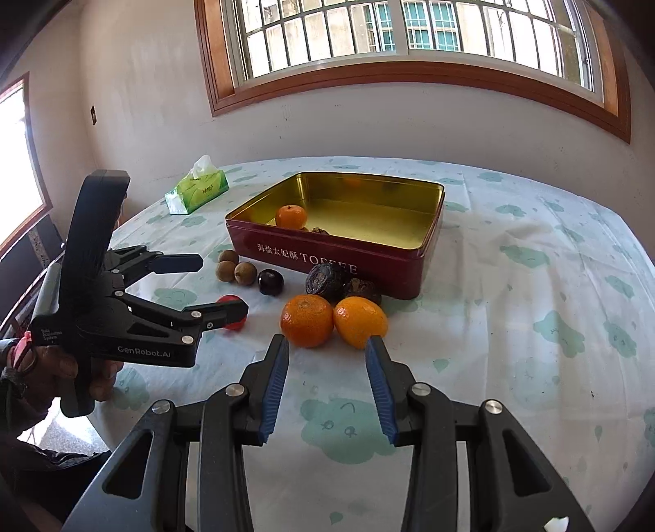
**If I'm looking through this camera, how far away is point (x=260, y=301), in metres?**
0.24 metres

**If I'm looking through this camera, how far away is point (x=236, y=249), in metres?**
0.31 metres

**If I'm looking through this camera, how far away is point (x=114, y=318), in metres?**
0.11 metres

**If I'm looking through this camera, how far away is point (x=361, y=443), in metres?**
0.13 metres

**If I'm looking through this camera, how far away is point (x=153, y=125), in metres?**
1.01 metres

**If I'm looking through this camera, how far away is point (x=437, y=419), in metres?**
0.06 metres

